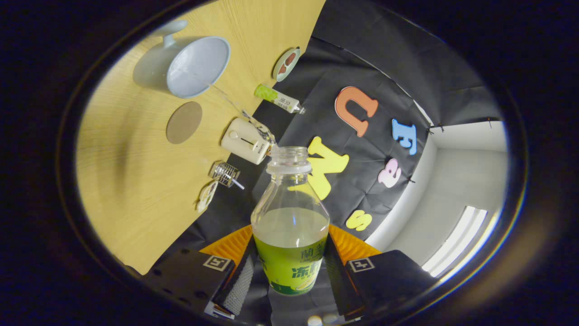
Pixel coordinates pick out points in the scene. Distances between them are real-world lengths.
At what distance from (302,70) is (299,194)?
2.817 ft

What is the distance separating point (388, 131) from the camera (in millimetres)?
853

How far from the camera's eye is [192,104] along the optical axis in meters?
0.256

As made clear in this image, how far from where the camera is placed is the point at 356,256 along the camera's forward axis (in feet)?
0.243

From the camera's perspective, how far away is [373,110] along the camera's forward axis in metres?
0.792

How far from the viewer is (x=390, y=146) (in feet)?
2.908

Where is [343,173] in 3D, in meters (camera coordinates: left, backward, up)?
(-0.313, -0.886, -0.055)

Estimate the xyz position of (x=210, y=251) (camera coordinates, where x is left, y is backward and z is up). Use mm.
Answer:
(60, -73, -71)

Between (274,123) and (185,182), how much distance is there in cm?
53.9

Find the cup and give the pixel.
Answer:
(195, 68)

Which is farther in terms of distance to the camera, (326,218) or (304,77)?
(304,77)

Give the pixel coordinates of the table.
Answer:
(136, 181)

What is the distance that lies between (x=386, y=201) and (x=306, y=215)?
1.247 metres

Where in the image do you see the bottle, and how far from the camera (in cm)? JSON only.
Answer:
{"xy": [290, 227], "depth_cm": 9.0}

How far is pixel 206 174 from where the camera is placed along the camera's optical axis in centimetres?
56.1

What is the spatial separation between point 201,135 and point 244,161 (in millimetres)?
386

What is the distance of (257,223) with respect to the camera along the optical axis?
10.0cm

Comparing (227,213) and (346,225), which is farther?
(346,225)

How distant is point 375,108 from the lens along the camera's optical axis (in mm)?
790

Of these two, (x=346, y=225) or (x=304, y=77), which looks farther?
(x=346, y=225)
